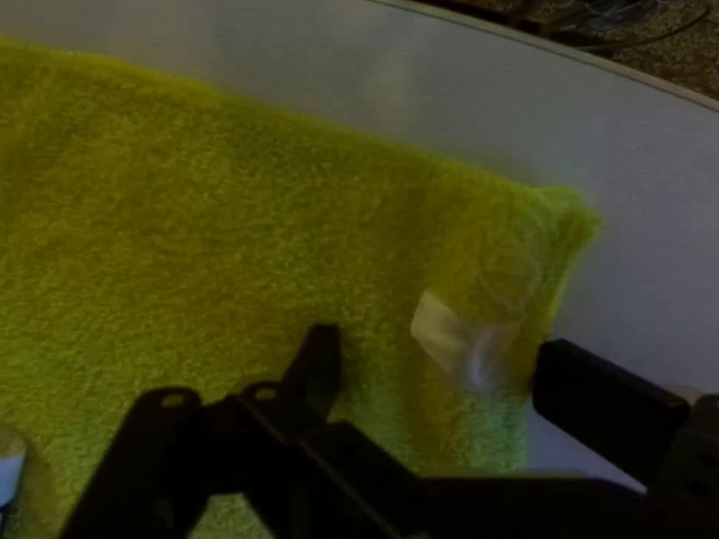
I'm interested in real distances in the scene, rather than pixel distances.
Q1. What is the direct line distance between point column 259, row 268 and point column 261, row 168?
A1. 2.8 cm

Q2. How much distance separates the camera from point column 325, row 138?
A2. That's 15.0 cm.

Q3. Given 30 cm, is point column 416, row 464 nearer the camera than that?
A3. yes

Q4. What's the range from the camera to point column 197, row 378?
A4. Around 16.5 cm.

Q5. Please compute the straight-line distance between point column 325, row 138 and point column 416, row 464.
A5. I get 9.7 cm.

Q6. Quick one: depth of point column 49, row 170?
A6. 15.9 cm.

